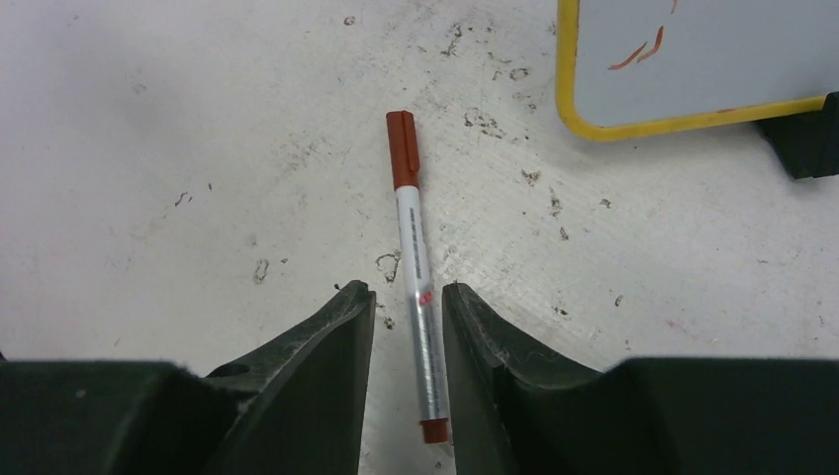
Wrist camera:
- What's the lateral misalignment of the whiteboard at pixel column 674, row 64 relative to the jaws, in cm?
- 8.9 cm right
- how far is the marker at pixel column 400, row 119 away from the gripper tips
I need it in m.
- About 0.087 m
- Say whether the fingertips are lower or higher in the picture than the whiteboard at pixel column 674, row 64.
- Lower
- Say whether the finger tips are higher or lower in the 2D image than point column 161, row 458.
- Higher
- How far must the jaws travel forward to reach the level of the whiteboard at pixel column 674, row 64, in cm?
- About 5.3 cm
